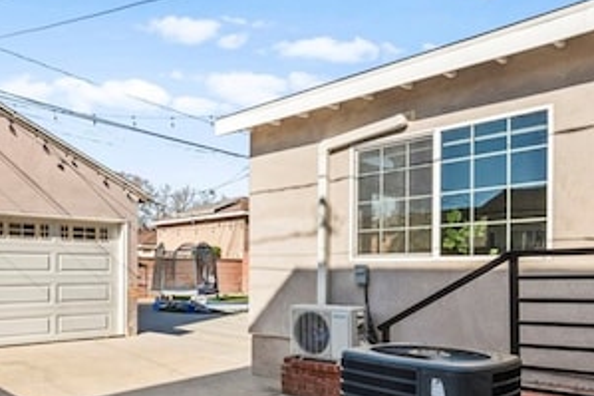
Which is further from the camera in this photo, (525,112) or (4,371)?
(4,371)

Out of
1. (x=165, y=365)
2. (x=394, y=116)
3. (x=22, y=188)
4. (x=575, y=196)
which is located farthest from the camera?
(x=22, y=188)

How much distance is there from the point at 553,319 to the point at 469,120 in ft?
6.08

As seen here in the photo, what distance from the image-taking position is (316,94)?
6.34m

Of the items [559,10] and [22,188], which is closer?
[559,10]

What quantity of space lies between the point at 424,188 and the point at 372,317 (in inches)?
53.1

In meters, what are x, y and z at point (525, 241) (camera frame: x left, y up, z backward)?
(-1.85, -0.41, -5.16)

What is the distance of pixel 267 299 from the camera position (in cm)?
668

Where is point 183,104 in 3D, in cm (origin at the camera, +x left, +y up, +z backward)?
(291, 229, -1431)

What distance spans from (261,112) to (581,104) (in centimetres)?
314

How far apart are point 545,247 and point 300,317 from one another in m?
2.24

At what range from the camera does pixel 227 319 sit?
1388 centimetres

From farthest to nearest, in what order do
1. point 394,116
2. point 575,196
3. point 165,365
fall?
point 165,365 → point 394,116 → point 575,196

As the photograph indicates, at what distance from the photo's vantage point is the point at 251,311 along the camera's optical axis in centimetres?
679

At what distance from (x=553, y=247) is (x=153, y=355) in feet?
18.4

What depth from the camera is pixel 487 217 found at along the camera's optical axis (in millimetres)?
5364

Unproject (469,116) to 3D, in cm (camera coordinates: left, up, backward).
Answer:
(-147, 68, -557)

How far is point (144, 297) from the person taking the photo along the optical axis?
19.6 m

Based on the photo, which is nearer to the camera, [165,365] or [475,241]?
[475,241]

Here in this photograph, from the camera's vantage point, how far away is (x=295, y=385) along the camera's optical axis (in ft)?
18.7

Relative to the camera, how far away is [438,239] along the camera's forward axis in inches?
219

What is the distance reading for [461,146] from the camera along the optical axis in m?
5.58

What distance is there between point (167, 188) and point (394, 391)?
42.8m
